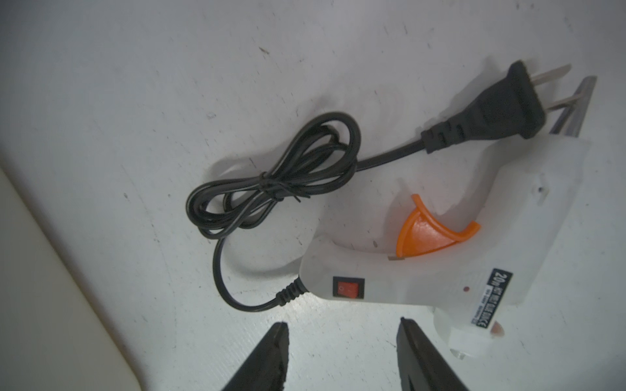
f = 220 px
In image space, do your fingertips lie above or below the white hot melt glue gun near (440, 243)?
The fingertips appear below the white hot melt glue gun near (440, 243) in the picture.

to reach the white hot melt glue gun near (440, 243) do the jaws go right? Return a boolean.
true

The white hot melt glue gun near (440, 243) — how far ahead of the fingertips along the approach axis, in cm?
About 3.2 centimeters along the axis.

